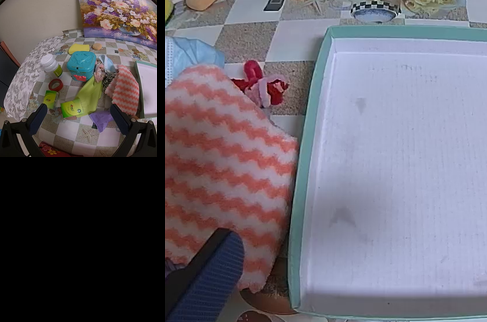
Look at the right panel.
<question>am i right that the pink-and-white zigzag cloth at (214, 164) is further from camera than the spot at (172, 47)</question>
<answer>no</answer>
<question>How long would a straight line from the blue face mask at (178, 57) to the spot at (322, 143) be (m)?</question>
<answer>0.150 m</answer>
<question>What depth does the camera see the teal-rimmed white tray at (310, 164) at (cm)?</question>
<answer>26.0 cm</answer>
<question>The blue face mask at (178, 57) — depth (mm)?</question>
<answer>288 mm</answer>
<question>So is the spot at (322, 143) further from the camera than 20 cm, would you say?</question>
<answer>yes</answer>
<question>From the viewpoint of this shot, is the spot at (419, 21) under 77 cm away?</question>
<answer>yes</answer>
